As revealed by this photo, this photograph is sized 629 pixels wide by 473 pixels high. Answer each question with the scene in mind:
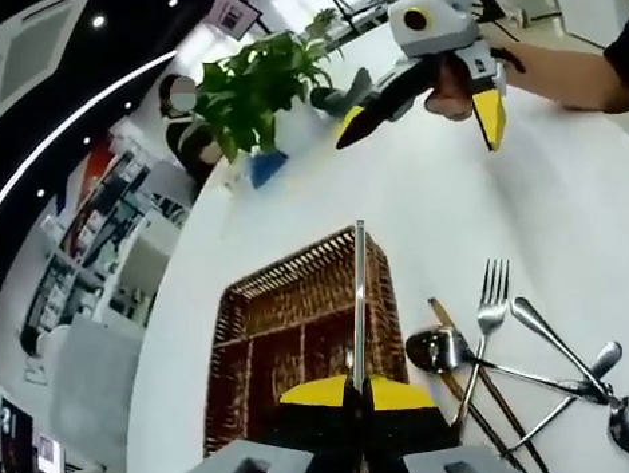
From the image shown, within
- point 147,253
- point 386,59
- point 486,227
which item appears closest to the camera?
point 486,227

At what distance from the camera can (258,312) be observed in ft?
1.324

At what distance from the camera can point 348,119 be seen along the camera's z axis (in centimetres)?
26.3

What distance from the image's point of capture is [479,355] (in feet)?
0.619

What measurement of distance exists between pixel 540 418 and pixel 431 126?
43.4 cm

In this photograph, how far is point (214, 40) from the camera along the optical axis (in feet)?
12.719

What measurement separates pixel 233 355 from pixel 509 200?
0.399 meters

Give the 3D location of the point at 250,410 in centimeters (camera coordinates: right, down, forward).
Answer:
(-7.7, 18.9, 26.5)

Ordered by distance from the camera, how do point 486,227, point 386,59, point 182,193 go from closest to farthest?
point 486,227 < point 386,59 < point 182,193

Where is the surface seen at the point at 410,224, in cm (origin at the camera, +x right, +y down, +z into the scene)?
(11.5, -1.5, 32.8)

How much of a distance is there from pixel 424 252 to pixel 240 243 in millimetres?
417

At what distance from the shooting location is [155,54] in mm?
3563

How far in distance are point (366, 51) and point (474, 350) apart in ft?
3.872

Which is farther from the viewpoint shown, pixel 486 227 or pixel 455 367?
pixel 486 227

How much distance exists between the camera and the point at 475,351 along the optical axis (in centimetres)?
19.6

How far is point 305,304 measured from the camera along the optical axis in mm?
354

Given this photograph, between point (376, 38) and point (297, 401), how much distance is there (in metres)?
1.438

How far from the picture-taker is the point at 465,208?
11.31 inches

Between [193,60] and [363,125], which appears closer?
[363,125]

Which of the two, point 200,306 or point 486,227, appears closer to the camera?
point 486,227

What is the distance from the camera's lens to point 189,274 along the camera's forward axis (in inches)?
28.16

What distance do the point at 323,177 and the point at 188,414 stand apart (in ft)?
1.681

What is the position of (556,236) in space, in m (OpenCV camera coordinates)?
(0.225, -0.001, 0.195)
